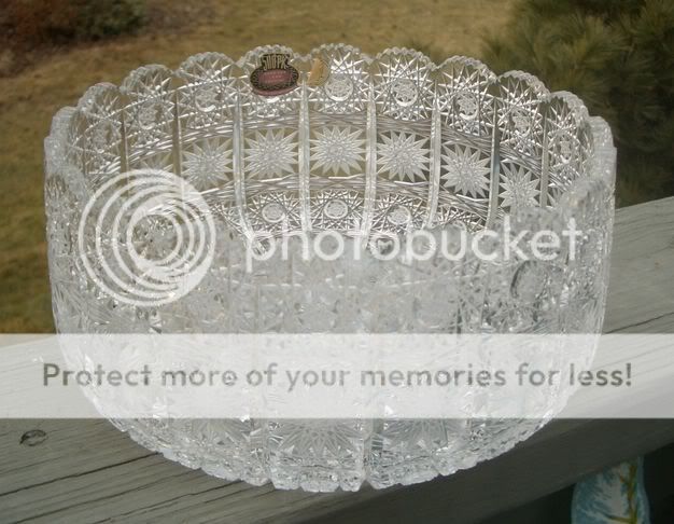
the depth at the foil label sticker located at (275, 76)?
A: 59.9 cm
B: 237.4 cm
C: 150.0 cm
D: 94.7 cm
A
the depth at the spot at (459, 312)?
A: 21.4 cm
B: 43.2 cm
B
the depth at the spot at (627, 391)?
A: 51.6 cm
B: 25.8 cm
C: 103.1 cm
A
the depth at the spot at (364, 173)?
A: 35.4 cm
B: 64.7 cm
B
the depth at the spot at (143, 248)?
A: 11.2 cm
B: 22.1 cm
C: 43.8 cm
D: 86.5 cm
C
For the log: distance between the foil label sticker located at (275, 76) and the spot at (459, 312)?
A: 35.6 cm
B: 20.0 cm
B
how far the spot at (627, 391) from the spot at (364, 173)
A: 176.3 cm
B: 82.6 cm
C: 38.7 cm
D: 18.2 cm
D
